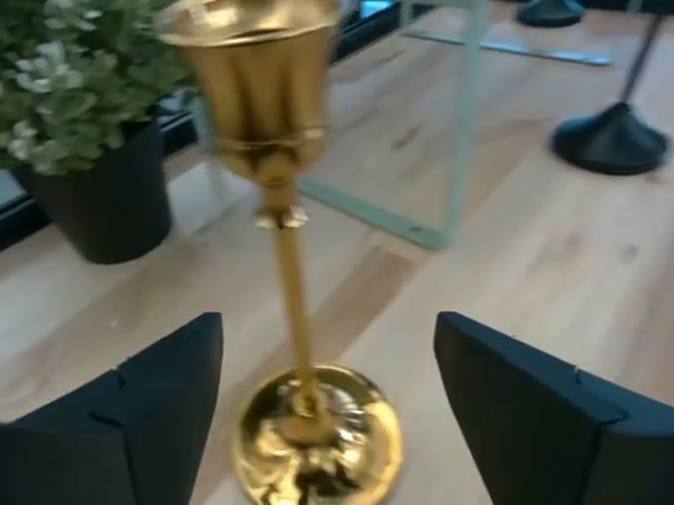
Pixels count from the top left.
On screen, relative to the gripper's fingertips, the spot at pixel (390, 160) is higher.
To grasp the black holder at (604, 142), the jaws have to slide right.
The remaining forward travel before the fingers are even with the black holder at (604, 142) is 0.215 metres.
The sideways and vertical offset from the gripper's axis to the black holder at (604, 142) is 0.200 metres to the right and 0.025 metres up.
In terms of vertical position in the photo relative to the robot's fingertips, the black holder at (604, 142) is further up.
